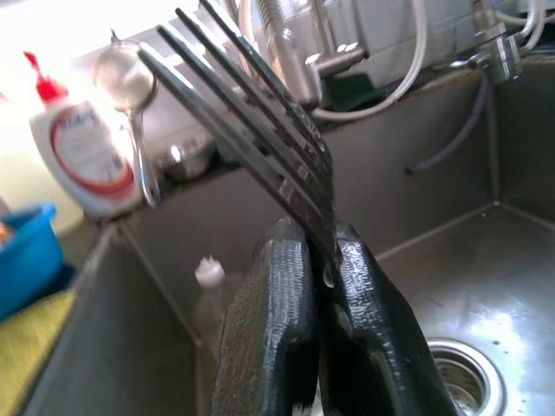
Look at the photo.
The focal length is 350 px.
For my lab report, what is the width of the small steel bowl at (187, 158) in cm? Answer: 7.4
